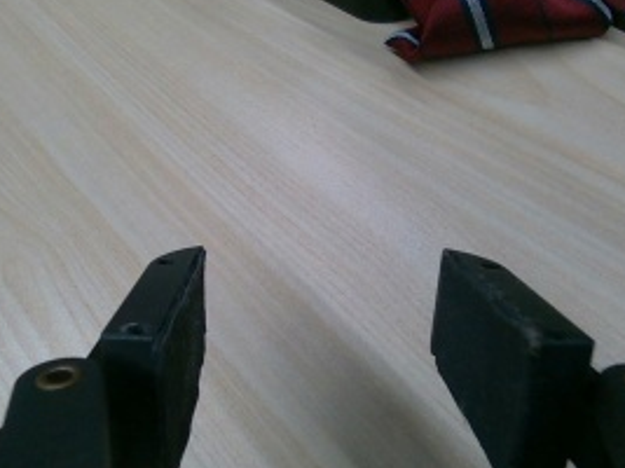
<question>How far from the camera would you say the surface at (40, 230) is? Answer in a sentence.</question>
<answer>The distance between the lens and the surface at (40, 230) is 17.5 centimeters.</answer>
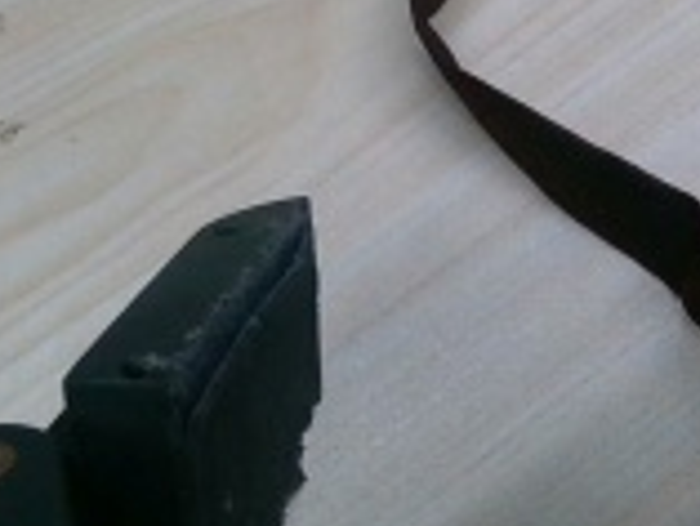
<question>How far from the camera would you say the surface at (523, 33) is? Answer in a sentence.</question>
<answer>The distance between the lens and the surface at (523, 33) is 17.1 centimeters.</answer>
